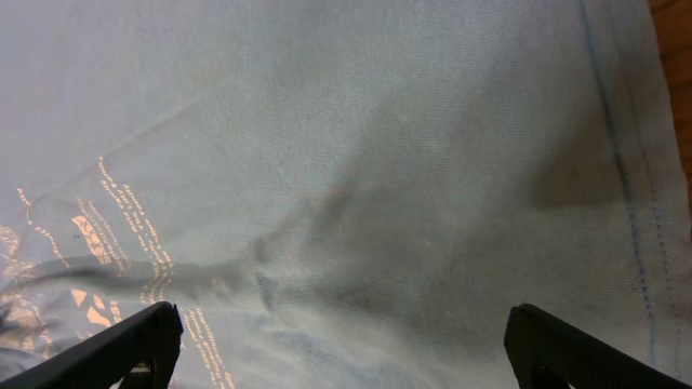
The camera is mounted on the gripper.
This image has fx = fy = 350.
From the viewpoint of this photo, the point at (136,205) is 218 mm away.
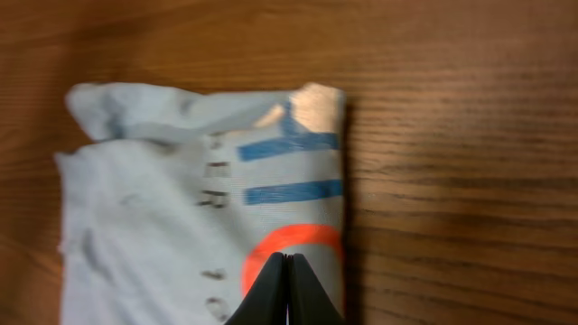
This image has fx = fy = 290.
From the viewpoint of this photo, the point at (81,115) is 214 mm away.
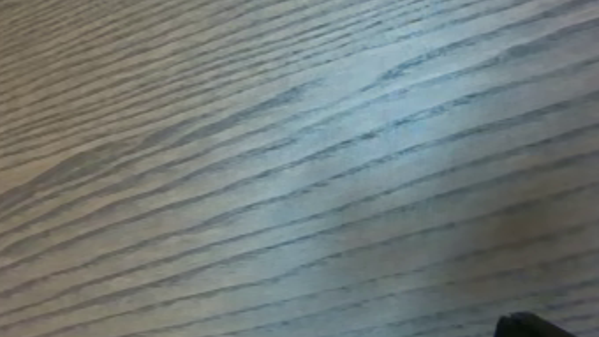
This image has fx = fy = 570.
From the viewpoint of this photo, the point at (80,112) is 257 mm away.
